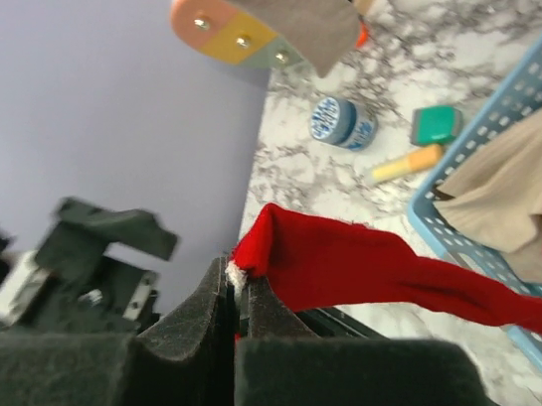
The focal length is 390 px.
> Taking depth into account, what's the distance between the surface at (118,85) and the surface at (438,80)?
~55 centimeters
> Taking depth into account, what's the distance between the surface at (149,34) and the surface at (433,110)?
~54 centimeters
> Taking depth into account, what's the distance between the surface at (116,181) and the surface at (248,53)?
~35 centimeters
